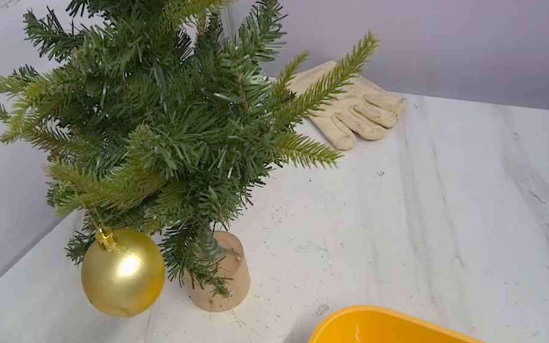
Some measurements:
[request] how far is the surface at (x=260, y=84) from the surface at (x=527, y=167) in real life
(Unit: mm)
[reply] 432
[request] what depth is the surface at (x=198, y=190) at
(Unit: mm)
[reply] 290
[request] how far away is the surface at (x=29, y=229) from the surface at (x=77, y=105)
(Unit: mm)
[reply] 405
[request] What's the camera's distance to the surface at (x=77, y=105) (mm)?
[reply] 301
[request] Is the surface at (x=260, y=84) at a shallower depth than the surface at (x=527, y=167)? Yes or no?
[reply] Yes
